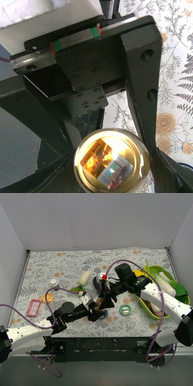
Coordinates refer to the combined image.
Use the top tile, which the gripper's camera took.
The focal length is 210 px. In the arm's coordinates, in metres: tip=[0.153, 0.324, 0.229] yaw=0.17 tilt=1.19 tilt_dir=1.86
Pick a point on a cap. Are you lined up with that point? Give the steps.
Cap: pixel (111, 163)
Going straight down, the gripper lands at: (115, 154)
Gap right in the image ≈ 0.008 m
Gap up in the image ≈ -0.012 m
Image right, in the arm's axes = (cos(yaw), sin(yaw)) = (cos(0.17), sin(0.17)) = (0.986, 0.169)
Image up, in the arm's axes = (-sin(yaw), cos(yaw)) = (-0.169, 0.986)
Move = gap right · image right + gap up · image up = 0.008 · (0.986, 0.169) + (-0.012) · (-0.169, 0.986) = (0.010, -0.010) m
Goal = tip + move = (0.153, 0.324) + (0.010, -0.010) = (0.163, 0.314) m
Length of the move = √(0.010² + (-0.010)²) = 0.014 m
Lined up (within 0.02 m)? 0.014 < 0.02, so yes
